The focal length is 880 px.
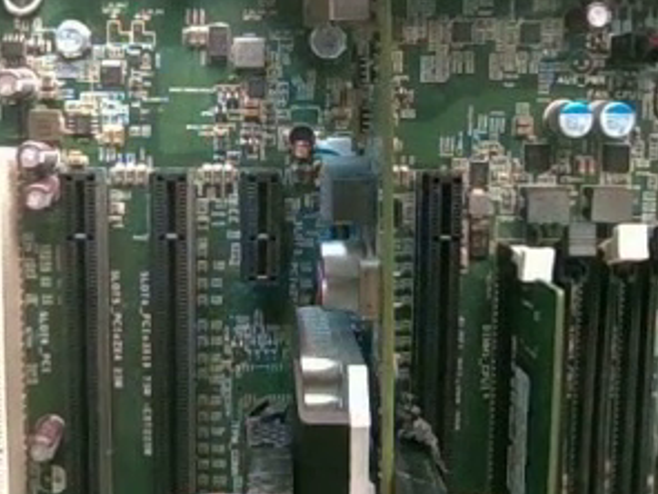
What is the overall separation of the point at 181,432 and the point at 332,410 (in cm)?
8.8

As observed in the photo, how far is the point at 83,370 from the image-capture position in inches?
8.11

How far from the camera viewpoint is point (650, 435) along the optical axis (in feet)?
0.72

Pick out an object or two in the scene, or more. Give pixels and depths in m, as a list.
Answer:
- gpu [334, 457]: 0.131 m
- green motherboard [183, 99]: 0.199 m

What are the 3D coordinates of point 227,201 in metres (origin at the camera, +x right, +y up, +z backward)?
(-0.024, 0.011, -0.204)

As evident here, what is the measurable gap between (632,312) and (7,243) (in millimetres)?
144

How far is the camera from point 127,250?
0.669 feet

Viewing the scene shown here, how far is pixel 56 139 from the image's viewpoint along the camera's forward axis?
0.20 metres

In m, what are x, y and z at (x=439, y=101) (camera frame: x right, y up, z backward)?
(0.025, 0.034, -0.202)

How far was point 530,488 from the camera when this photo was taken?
0.20 meters

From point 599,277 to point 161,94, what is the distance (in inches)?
4.30

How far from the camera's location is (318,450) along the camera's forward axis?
13.1 cm

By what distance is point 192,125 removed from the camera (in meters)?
0.20

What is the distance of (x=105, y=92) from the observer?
0.20 metres

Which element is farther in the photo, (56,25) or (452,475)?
(452,475)

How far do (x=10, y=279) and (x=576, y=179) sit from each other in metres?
0.13

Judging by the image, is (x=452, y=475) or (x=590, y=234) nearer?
(x=590, y=234)

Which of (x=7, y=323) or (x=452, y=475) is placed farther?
(x=452, y=475)
